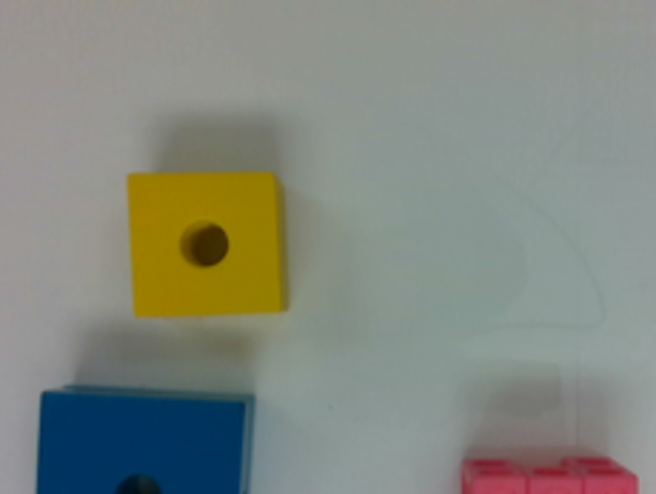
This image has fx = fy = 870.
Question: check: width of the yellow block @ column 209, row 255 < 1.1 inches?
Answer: No

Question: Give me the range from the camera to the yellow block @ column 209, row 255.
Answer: 12.7 inches

